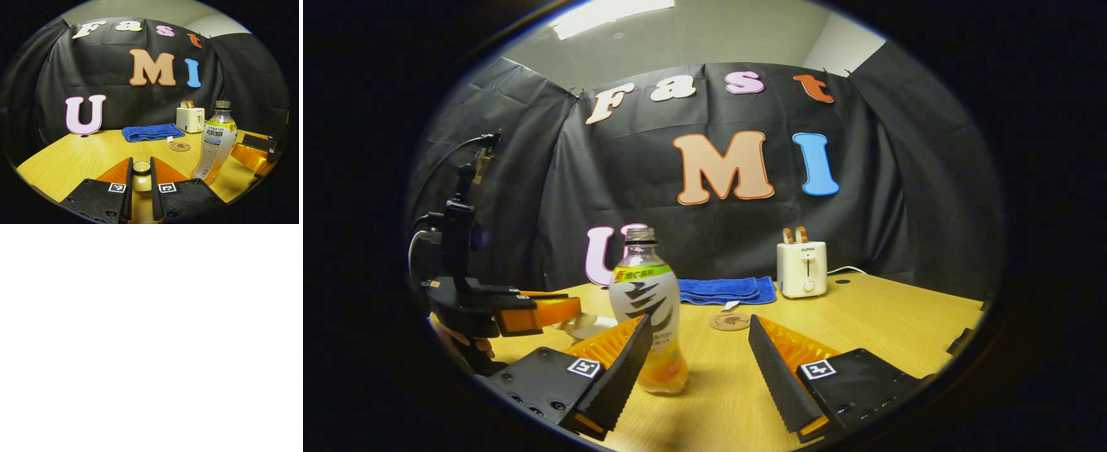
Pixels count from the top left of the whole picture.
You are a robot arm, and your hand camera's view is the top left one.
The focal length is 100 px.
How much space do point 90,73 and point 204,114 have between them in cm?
78.2

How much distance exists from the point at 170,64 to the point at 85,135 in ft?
2.680

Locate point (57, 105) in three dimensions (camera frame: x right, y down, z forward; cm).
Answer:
(-63.4, -6.0, 47.0)

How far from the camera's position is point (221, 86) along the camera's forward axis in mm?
822

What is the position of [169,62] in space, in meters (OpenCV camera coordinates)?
(0.163, -0.437, 0.677)

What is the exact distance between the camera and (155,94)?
682 mm

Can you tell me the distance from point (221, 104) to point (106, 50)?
29.80 inches

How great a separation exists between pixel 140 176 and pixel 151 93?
616 mm

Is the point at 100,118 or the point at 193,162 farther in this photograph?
the point at 100,118

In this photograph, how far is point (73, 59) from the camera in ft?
1.531

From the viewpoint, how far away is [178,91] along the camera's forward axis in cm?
72.8

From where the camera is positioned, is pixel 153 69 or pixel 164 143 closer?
pixel 164 143

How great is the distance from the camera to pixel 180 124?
2.095ft

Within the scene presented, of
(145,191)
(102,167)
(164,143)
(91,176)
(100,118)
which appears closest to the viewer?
(145,191)

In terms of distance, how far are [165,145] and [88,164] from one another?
302 millimetres

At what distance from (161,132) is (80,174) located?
0.430 meters

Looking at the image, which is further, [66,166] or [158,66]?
[158,66]

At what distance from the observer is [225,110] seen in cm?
12.6

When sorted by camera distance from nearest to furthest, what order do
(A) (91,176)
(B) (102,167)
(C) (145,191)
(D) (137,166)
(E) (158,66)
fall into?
(C) (145,191), (D) (137,166), (A) (91,176), (B) (102,167), (E) (158,66)

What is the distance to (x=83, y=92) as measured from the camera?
54.0cm

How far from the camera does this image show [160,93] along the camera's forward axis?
0.688 meters

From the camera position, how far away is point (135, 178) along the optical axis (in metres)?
0.100

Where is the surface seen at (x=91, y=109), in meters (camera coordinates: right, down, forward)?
(-0.375, -0.024, 0.575)
